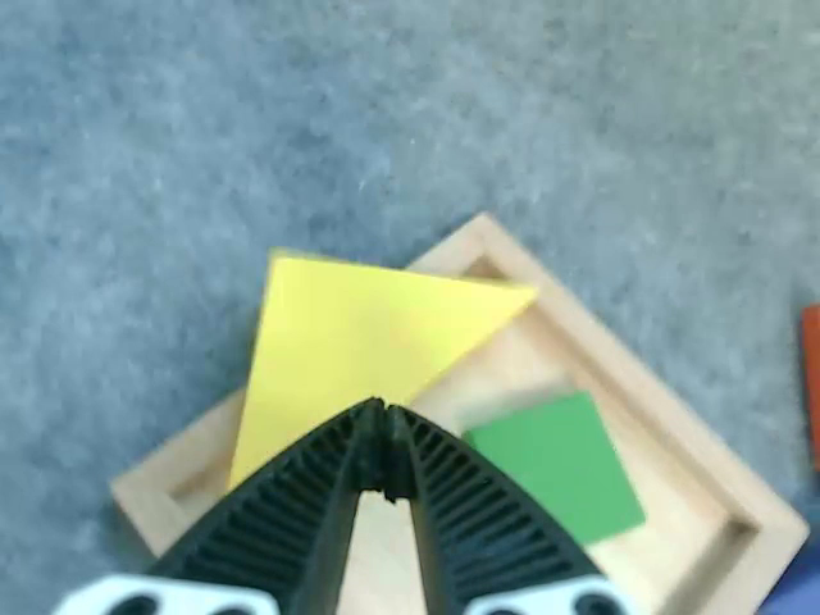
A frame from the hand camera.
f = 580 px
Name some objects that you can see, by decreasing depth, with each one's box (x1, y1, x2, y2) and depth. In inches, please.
1. wooden tray: [113, 215, 807, 615]; 5.9 in
2. green square block: [464, 393, 646, 545]; 5.6 in

